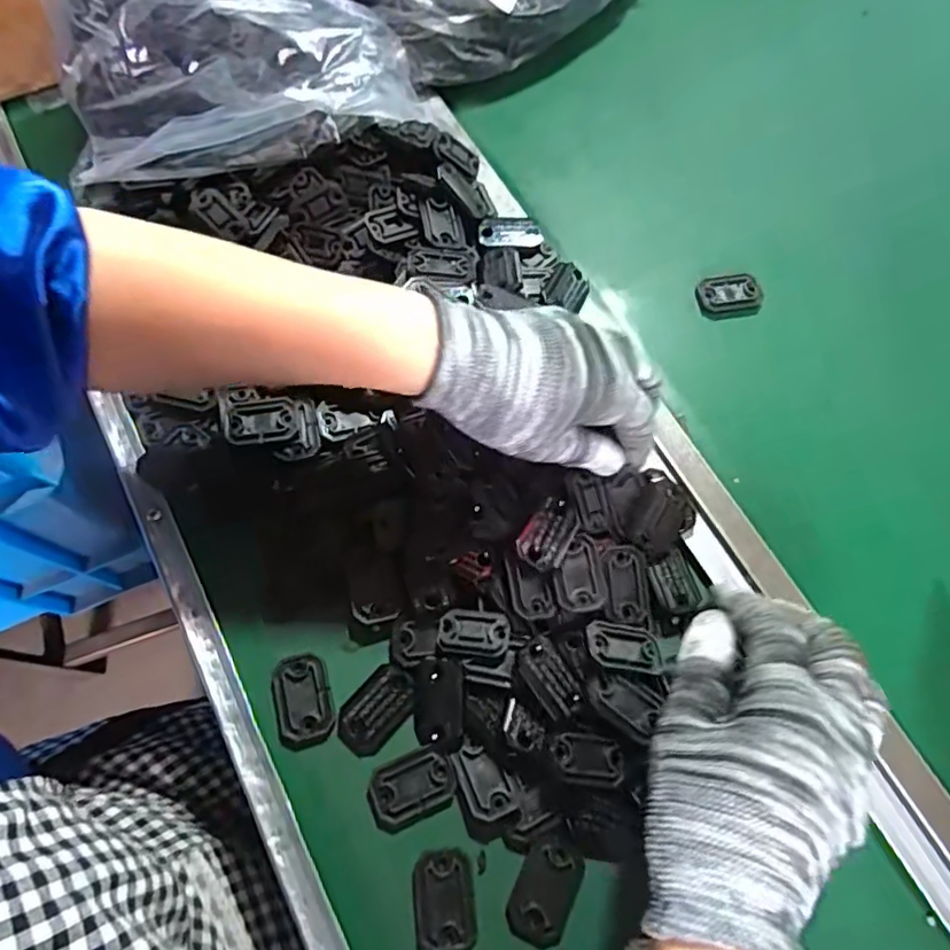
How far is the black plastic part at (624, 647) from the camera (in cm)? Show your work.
Edge pixels: (586, 643), (662, 657)
Real span ≈ 4.0 cm
Span in pixels = √((662 − 586)² + (657 − 643)²) = 77 px
Focal length ≈ 660 px
Distance from the camera = focal length × real span / span in pixels = 660 × 4.0 / 77 = 34.3 cm
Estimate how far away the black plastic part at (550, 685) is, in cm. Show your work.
Edge pixels: (525, 645), (574, 718)
Real span ≈ 4.4 cm
Span in pixels = √((574 − 525)² + (718 − 645)²) = 88 px
Distance from the camera = focal length × real span / span in pixels = 660 × 4.4 / 88 = 33.0 cm
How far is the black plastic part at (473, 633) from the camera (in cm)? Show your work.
Edge pixels: (438, 630), (510, 637)
Real span ≈ 3.8 cm
Span in pixels = √((510 − 438)² + (637 − 630)²) = 72 px
Distance from the camera = focal length × real span / span in pixels = 660 × 3.8 / 72 = 34.8 cm
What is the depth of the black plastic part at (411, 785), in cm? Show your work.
Edge pixels: (370, 808), (452, 768)
Real span ≈ 4.5 cm
Span in pixels = √((452 − 370)² + (808 − 768)²) = 91 px
Distance from the camera = focal length × real span / span in pixels = 660 × 4.5 / 91 = 32.6 cm
